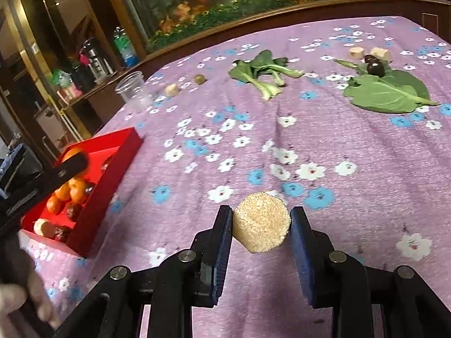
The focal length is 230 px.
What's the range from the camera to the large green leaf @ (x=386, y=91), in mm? 259 mm
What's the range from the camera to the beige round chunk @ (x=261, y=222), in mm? 109 mm
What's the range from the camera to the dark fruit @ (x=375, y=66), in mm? 299 mm
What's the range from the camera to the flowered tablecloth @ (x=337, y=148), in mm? 232 mm
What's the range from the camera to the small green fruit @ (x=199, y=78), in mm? 487 mm
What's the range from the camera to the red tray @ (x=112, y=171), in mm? 297 mm
